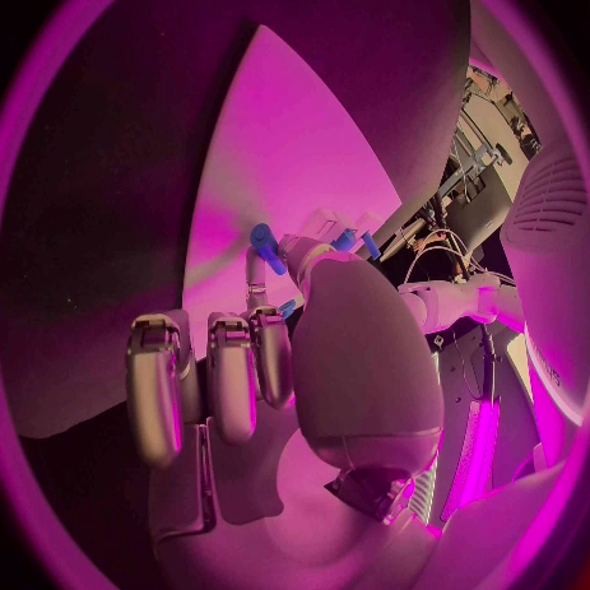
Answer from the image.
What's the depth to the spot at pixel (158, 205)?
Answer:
From the lens, the spot at pixel (158, 205) is about 6.4 centimeters away.
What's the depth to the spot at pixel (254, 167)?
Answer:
From the lens, the spot at pixel (254, 167) is about 8.0 centimeters away.
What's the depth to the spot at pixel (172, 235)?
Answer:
From the lens, the spot at pixel (172, 235) is about 8.3 centimeters away.
